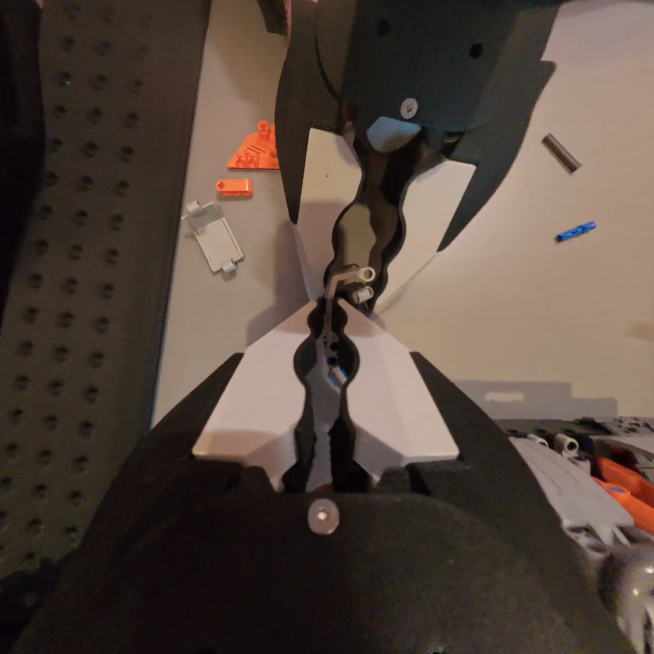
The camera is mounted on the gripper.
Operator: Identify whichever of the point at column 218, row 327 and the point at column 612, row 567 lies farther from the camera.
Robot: the point at column 218, row 327
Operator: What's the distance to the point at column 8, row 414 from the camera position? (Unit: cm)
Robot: 17.2 cm
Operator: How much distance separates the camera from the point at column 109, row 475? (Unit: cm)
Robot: 17.2 cm
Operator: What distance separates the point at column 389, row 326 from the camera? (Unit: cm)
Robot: 19.2 cm
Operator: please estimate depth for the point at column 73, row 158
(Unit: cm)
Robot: 17.2 cm
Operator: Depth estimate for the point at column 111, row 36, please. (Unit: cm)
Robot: 17.2 cm
